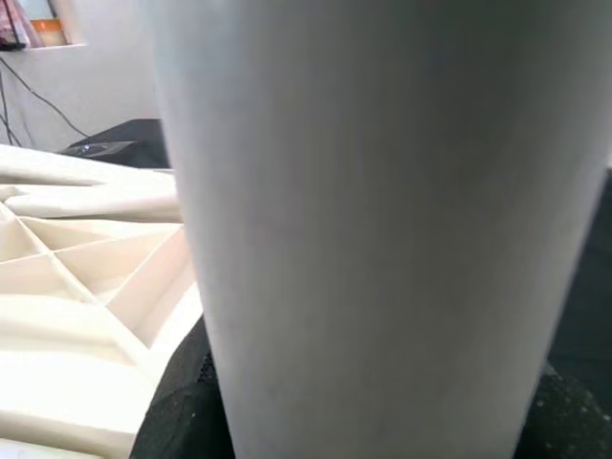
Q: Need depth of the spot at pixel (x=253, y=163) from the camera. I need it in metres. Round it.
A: Approximately 0.04 m.
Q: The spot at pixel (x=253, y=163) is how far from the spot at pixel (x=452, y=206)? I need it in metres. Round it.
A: Approximately 0.02 m.
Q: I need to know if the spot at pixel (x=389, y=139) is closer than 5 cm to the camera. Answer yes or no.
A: Yes.
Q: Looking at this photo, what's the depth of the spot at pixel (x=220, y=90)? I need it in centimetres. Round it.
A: Approximately 4 cm.
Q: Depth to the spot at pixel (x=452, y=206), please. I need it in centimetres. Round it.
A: Approximately 4 cm.
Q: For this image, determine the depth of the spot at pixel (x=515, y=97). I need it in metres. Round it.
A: Approximately 0.04 m.
